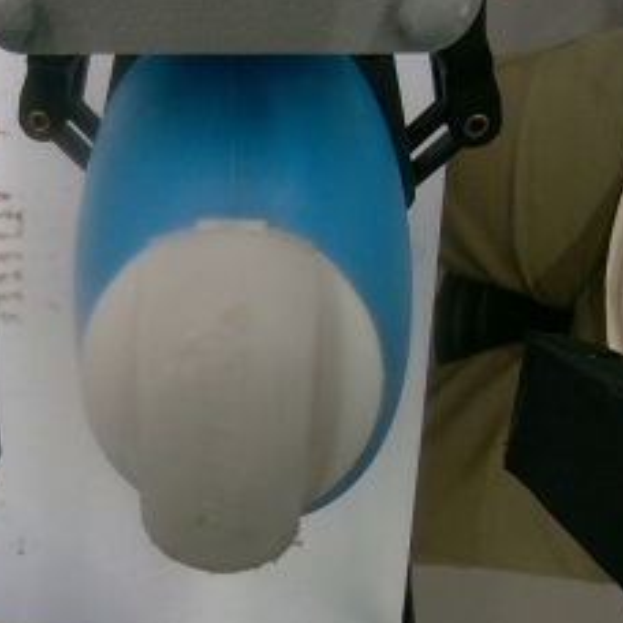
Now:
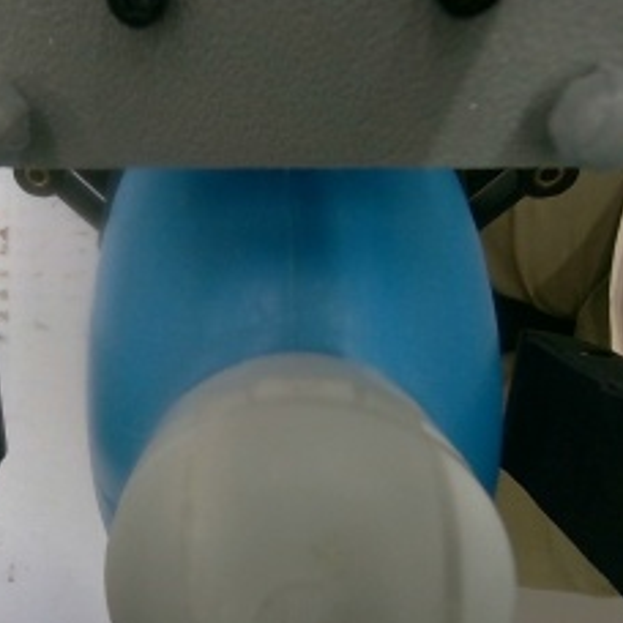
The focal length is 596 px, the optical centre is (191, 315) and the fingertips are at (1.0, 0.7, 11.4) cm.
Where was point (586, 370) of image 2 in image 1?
[565, 303]
